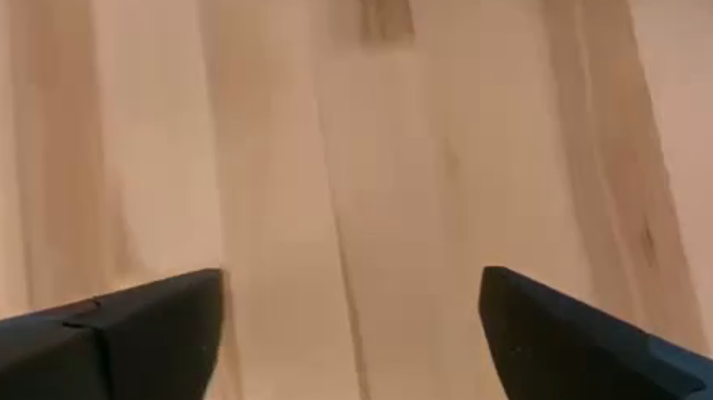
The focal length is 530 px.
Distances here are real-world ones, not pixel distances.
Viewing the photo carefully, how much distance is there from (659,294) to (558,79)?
9.4cm

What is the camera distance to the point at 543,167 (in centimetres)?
22.1

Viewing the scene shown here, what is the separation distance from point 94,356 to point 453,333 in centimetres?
16.3

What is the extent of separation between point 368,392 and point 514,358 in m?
0.118

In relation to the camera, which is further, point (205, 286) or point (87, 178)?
point (87, 178)

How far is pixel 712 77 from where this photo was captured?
0.763 ft

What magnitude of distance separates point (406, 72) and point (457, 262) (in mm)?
80

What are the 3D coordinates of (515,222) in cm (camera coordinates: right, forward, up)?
(6.2, 21.7, -0.9)

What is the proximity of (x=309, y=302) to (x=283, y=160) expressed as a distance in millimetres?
57

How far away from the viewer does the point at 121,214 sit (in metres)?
0.204

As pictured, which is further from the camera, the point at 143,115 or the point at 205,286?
the point at 143,115

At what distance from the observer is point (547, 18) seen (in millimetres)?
230

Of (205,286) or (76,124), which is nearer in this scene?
(205,286)

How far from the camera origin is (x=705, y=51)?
0.234m

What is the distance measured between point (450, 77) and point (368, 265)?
0.084 metres

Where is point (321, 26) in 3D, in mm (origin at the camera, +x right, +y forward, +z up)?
(-15, 222, 73)

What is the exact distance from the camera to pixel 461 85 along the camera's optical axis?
0.732 feet

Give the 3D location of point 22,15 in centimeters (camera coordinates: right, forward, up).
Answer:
(-14.3, 21.2, 7.9)

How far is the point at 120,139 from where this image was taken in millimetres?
208

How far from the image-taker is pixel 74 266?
0.199 metres

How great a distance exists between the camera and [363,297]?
0.680 feet
